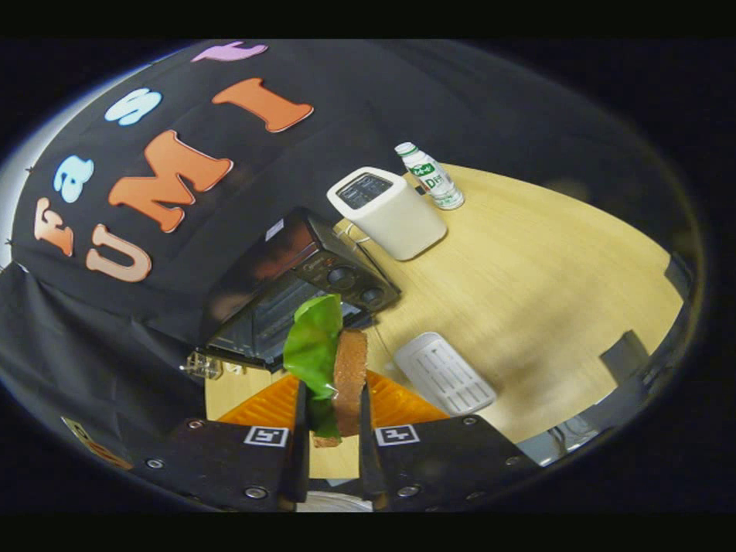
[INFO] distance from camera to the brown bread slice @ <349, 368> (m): 0.116
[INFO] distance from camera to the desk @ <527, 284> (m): 0.304
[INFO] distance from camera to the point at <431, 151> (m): 0.678
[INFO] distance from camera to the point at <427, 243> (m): 0.443
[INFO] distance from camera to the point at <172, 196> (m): 0.532
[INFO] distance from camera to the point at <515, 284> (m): 0.318
